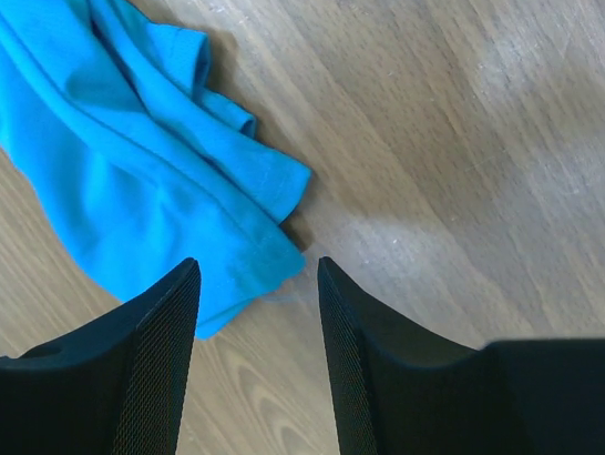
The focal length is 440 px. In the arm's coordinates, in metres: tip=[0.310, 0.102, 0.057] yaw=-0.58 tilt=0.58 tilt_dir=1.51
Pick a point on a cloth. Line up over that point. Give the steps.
Cloth: pixel (145, 168)
Going straight down, the gripper lands at: (274, 244)
Error right in the image ≈ -0.041 m
Error up in the image ≈ 0.030 m
Image right, in the arm's axes = (cos(yaw), sin(yaw)) = (cos(-0.58), sin(-0.58)) = (0.836, -0.548)
Image up, in the arm's axes = (-sin(yaw), cos(yaw)) = (0.548, 0.836)
Move = error right × image right + error up × image up = -0.041 × (0.836, -0.548) + 0.030 × (0.548, 0.836) = (-0.018, 0.048) m
Goal = tip + move = (0.310, 0.102) + (-0.018, 0.048) = (0.292, 0.150) m
Distance to move = √((-0.018)² + 0.048²) = 0.051 m
Lined up already (within 0.02 m)? 0.051 ≥ 0.02, so no
